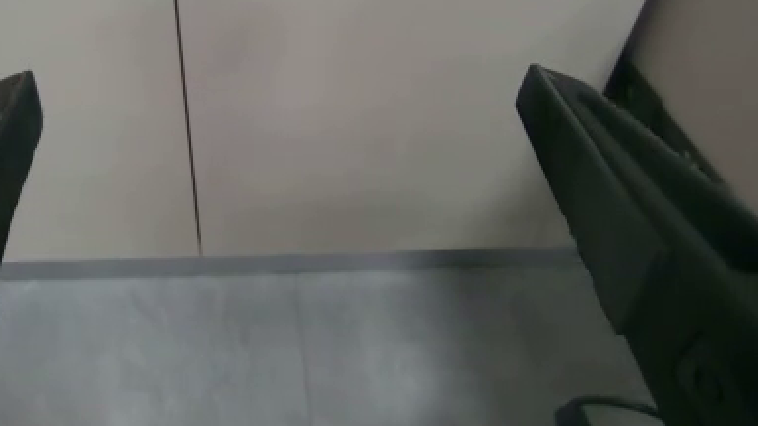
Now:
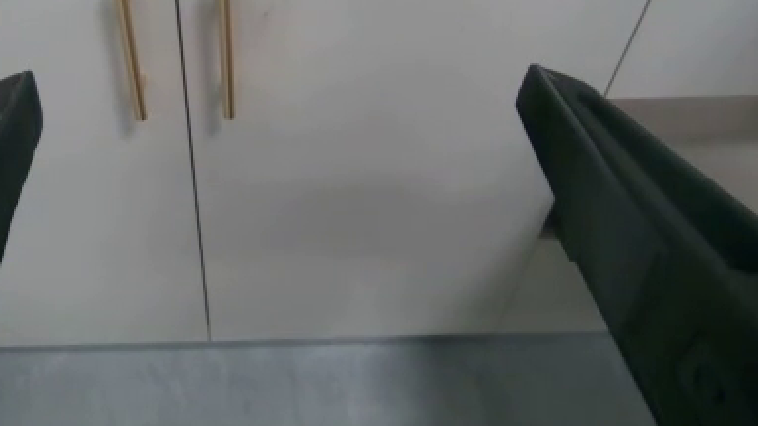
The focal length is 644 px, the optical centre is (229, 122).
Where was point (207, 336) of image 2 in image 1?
[198, 251]
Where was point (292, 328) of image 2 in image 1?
[297, 238]
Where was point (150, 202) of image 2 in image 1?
[125, 50]
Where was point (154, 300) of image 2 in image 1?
[134, 198]
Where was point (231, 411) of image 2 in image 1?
[226, 342]
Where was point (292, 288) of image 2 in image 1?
[298, 181]
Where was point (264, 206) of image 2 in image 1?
[264, 56]
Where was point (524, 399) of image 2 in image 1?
[567, 328]
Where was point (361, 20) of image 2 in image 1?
out of view
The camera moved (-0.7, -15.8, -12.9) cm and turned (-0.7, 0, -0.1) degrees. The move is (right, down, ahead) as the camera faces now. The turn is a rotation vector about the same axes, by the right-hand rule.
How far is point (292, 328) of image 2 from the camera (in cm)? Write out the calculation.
Same point in image 1: (297, 238)
Lens distortion: small
With the camera's turn undone = (297, 238) rotated by (0.7, 0, 0.1) degrees = (297, 230)
Disparity in y = 230 - 328 = -98 px
Pixels from centre = 230 - 122 = 108 px
Depth = (focal length * move down - pixels from centre * move ahead) / disparity = (644 * (-15.8) - 108 * (-12.9)) / (-98) = (-10175.2 - (-1393.2)) / (-98) = -8782 / (-98) = 89.6 cm
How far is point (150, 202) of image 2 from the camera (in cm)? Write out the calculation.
Same point in image 1: (125, 50)
Lens distortion: small
With the camera's turn undone = (125, 50) rotated by (0.7, 0, 0.1) degrees = (125, 42)
Disparity in y = 42 - 202 = -160 px
Pixels from centre = 42 - 122 = -80 px
Depth = (focal length * move down - pixels from centre * move ahead) / disparity = (644 * (-15.8) - (-80) * (-12.9)) / (-160) = (-10175.2 - 1032) / (-160) = -11207.2 / (-160) = 70.0 cm
